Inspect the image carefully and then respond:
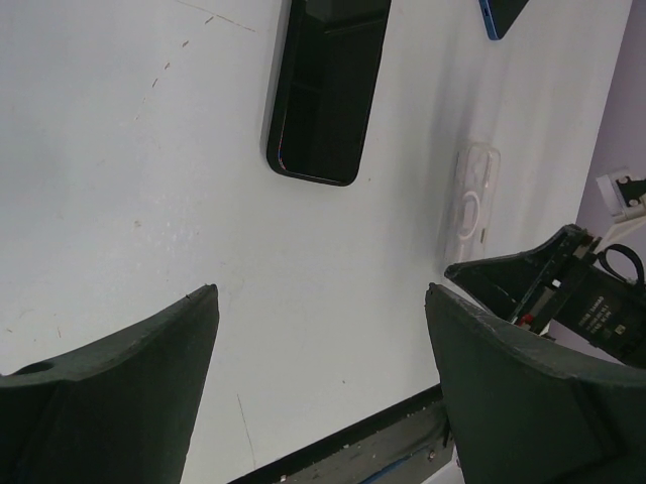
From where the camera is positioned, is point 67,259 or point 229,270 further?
point 229,270

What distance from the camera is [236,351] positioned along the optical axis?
267mm

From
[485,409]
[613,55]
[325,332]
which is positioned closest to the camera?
[485,409]

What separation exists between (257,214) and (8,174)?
0.127m

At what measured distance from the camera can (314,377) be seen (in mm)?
327

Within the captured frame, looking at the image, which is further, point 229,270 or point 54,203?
point 229,270

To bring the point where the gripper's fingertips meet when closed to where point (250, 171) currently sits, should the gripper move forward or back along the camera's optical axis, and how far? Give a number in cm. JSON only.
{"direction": "forward", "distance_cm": 9.4}

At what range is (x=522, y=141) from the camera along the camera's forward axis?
0.489 m

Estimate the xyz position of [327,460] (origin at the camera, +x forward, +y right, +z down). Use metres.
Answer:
(0.366, 0.000, 0.204)

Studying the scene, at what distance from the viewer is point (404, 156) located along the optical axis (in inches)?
13.38

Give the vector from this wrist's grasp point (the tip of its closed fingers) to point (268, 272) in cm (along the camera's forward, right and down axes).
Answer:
(12.1, -3.8, 0.2)

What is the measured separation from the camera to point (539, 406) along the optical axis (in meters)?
0.070

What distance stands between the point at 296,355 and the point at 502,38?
36.5 cm

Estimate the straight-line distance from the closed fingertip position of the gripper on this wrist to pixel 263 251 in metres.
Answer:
0.122

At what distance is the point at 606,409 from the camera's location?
54 millimetres

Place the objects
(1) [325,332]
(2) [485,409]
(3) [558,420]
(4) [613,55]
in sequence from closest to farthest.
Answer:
(3) [558,420], (2) [485,409], (1) [325,332], (4) [613,55]

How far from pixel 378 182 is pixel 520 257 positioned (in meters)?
0.148

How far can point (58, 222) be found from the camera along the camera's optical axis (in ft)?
0.594

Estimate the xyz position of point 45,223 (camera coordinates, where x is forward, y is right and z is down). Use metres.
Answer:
(0.178, -0.129, -0.010)

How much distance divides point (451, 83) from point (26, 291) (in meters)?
0.357

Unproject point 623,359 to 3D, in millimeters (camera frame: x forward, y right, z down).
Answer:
(303, 231, 90)

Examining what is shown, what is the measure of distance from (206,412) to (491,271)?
0.272 metres

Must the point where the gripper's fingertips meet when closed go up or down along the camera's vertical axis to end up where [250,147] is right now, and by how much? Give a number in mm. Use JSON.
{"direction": "up", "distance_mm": 77}

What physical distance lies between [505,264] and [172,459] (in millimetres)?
330

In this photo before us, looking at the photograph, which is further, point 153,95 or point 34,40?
point 153,95

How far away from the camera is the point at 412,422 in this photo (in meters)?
0.460

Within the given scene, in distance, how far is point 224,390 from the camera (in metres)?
0.268
